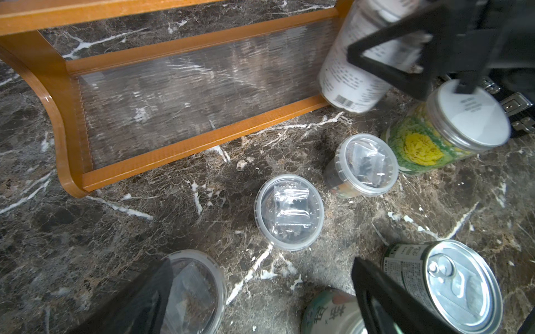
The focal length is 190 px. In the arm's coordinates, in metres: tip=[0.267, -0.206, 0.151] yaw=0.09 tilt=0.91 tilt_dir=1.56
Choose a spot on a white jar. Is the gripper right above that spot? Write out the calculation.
White jar: at (349, 76)
Where the gripper would land: (248, 259)
Gap right in the image ~ 0.101 m
Gap up in the image ~ 0.175 m
Image right, in the arm's axes = (cos(yaw), sin(yaw)) = (cos(0.09), sin(0.09)) = (0.996, 0.090)
Image up, in the arm's axes = (-sin(yaw), cos(yaw)) = (-0.090, 0.996)
Move = gap right * image right + gap up * image up = 0.101 * (0.996, 0.090) + 0.175 * (-0.090, 0.996) = (0.085, 0.183) m
New position = tip + move = (0.267, -0.206) + (0.085, 0.183) = (0.352, -0.023) m
Distance to move = sqrt(0.085**2 + 0.183**2) = 0.202 m
Lined up (within 0.02 m)? 0.202 >= 0.02, so no
